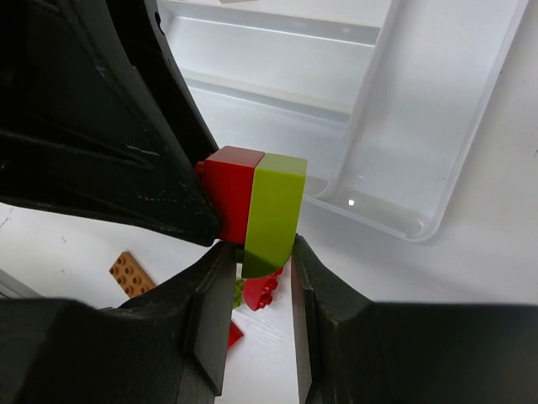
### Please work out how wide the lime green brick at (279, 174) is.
~19 mm

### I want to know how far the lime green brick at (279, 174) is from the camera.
~123 mm

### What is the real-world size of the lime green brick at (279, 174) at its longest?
~50 mm

